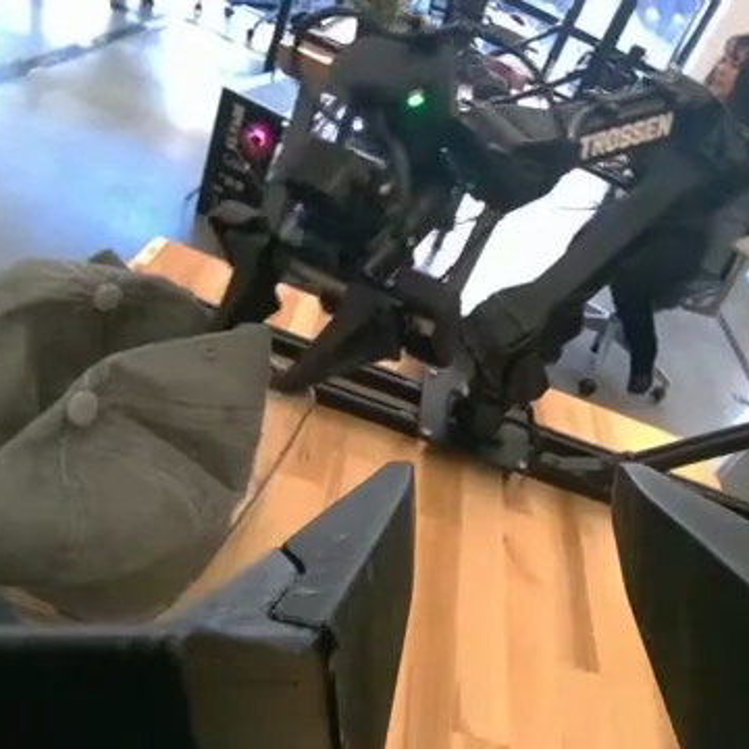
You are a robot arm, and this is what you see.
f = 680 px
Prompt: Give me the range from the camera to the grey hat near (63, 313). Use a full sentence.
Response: From the viewpoint of this photo, the grey hat near (63, 313) is 37 cm away.

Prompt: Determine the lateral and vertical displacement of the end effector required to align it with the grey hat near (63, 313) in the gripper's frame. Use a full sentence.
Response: To center the grey hat near (63, 313) on the tool axis, the gripper moves 23 cm left and 4 cm down.

